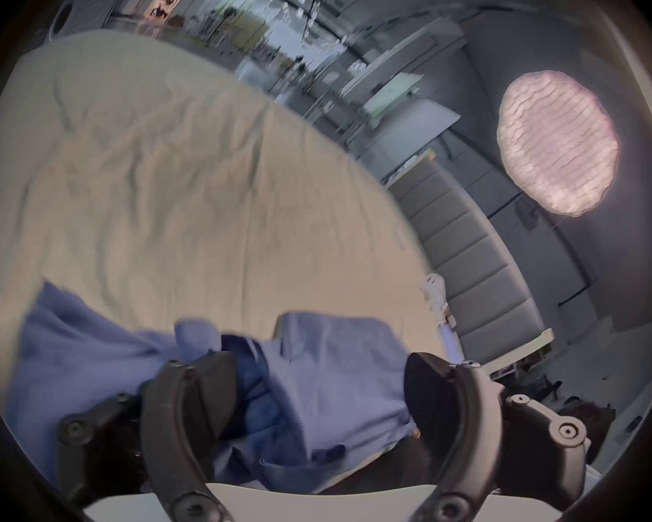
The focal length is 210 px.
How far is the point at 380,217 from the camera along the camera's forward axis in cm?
71.8

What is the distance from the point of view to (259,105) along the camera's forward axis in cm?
52.2

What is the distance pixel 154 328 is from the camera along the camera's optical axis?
0.116m

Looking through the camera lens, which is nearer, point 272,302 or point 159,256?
point 159,256

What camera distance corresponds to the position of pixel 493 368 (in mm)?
545

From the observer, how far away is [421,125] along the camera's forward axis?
2.493m

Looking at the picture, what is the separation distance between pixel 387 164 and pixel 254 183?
2.969 m

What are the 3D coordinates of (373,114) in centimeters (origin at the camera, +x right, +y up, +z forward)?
(86.7, 266.0, 312.5)

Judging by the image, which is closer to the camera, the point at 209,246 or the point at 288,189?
the point at 209,246

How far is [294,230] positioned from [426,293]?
1.782ft

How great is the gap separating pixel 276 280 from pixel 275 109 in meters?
0.703

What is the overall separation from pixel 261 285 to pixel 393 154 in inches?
125.17

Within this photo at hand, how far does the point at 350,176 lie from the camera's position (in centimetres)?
74.9

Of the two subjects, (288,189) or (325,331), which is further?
(288,189)

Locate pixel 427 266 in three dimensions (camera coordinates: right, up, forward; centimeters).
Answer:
(46.7, -2.7, 88.7)

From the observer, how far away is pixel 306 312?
0.241 m

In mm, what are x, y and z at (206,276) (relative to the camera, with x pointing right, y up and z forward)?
(-110, -15, 172)

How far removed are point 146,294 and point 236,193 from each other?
0.594ft

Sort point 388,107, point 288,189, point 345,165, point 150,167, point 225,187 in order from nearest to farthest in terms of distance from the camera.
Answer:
point 150,167 < point 225,187 < point 288,189 < point 345,165 < point 388,107

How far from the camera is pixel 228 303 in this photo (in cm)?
17.7

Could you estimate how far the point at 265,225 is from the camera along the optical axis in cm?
26.9

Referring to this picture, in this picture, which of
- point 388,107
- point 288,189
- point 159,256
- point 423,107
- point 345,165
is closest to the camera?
point 159,256

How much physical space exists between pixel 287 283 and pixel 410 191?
1.078 m
